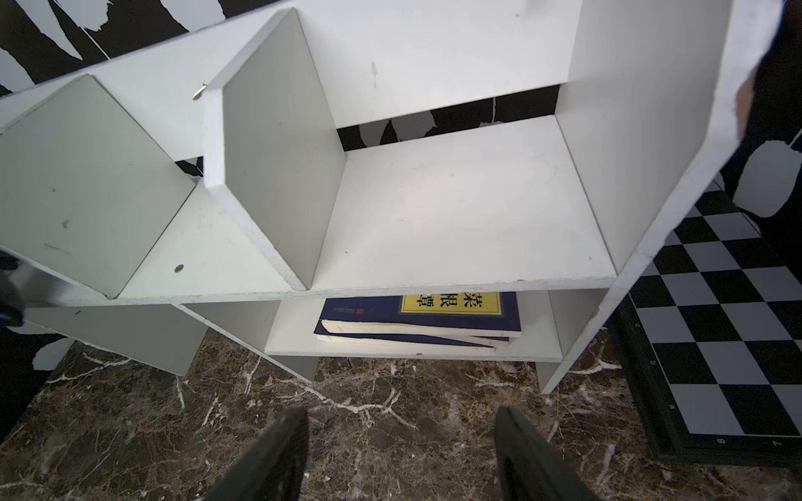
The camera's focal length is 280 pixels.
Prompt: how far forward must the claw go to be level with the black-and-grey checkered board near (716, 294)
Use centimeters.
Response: 20.8 cm

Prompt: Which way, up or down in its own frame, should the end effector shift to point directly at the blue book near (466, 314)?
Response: down

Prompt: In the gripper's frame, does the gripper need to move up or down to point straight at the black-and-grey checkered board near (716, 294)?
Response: down

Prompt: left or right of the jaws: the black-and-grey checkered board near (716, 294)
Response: right

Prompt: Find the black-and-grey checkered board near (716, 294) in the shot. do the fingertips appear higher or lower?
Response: lower

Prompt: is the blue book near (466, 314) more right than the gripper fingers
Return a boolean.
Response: true

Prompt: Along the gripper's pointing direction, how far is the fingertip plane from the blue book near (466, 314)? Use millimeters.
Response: 147 mm

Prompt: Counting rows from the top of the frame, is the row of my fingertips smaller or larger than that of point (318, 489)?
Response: smaller

